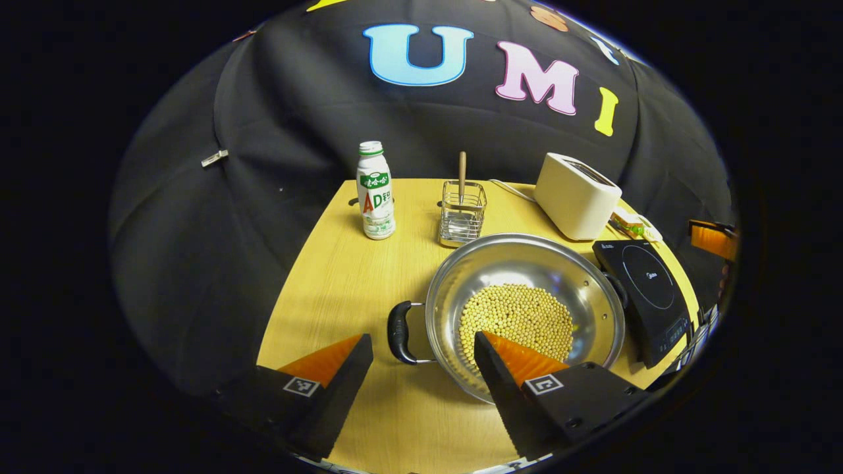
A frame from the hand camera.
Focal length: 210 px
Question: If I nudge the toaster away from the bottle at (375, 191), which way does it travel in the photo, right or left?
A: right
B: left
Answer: A: right

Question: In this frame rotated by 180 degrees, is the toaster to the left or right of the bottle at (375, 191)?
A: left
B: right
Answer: A: left

